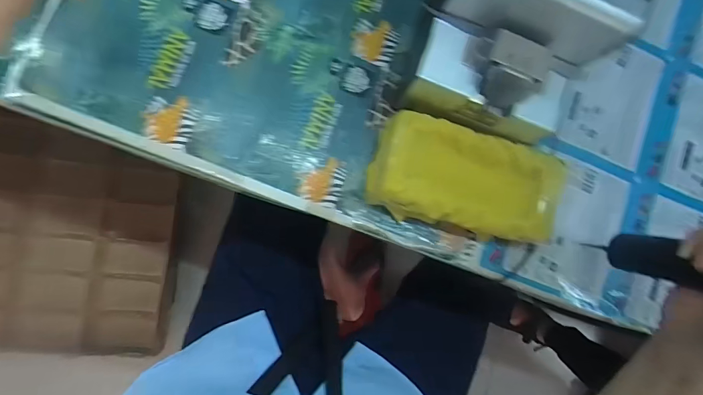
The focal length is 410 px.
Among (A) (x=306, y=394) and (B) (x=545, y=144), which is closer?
(B) (x=545, y=144)

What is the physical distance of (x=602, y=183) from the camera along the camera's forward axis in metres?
0.410

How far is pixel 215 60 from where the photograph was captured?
1.188 ft

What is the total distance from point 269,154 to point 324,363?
11.63 inches

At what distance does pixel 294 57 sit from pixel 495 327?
39.63 inches

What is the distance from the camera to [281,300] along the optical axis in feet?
1.818

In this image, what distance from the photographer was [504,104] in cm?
31.9

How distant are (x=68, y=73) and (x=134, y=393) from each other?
34.0 cm

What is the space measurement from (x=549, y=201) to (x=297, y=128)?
23.5 cm

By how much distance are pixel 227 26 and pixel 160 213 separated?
0.753 metres

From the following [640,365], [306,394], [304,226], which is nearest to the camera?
[640,365]

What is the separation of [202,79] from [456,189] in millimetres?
242

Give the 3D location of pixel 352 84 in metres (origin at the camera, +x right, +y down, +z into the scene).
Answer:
(0.001, -0.107, 0.382)

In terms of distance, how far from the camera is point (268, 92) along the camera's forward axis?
369 mm

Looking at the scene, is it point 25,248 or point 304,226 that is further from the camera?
point 25,248

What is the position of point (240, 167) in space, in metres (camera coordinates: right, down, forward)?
(-0.098, -0.027, 0.359)

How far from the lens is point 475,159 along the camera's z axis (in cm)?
35.3

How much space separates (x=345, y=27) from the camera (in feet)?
1.267

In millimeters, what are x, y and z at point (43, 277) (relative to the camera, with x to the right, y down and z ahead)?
(-658, 171, 867)

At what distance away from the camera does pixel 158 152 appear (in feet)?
1.138

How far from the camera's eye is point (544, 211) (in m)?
0.362

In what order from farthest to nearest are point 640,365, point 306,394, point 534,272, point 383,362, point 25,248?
point 25,248
point 383,362
point 306,394
point 534,272
point 640,365
